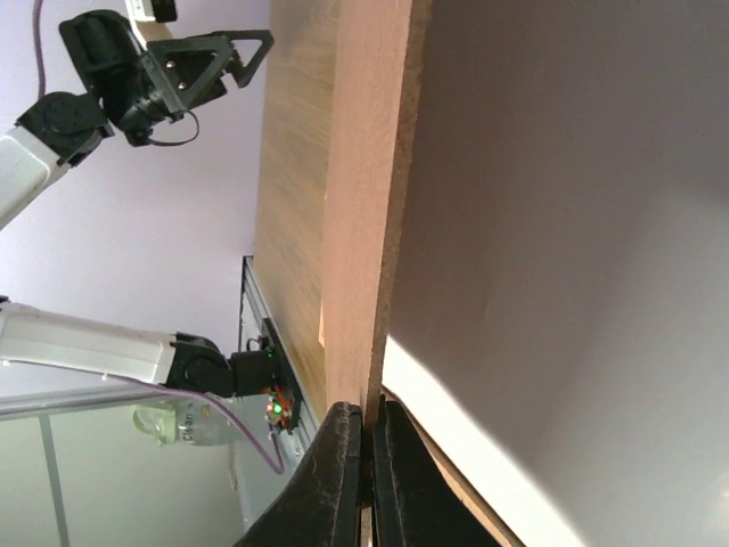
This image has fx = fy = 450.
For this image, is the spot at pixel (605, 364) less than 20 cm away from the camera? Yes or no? Yes.
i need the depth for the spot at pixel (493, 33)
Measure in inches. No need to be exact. Roughly 9 in.
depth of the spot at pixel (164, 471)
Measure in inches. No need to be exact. Roughly 42 in.
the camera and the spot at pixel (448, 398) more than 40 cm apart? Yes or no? No.
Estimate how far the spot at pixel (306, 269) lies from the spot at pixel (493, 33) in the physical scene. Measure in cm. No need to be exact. Roughly 35 cm.
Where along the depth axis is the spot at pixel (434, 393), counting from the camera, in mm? Roughly 275 mm.
